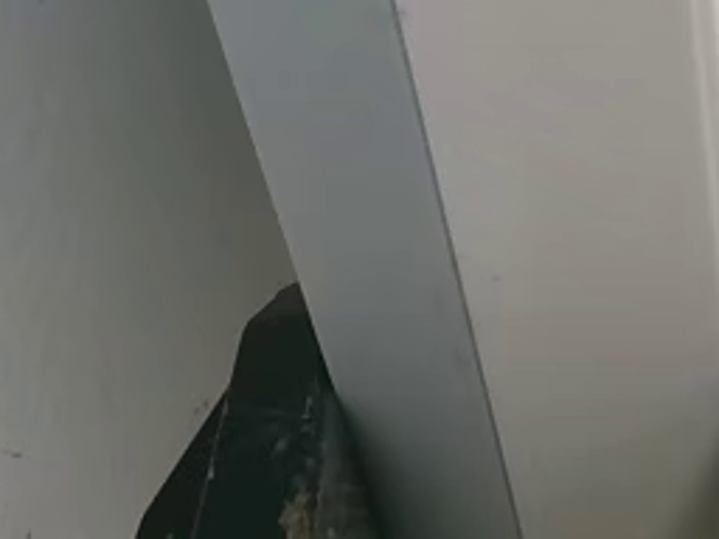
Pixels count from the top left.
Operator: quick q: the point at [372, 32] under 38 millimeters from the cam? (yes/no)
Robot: no
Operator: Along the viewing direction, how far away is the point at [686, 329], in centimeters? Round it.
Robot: 7 centimeters
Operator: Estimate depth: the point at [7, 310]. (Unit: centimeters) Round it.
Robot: 11 centimeters
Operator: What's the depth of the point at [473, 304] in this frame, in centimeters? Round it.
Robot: 7 centimeters
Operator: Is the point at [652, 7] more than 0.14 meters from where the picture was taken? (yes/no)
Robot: no
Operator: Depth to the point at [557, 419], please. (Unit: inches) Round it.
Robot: 3 inches
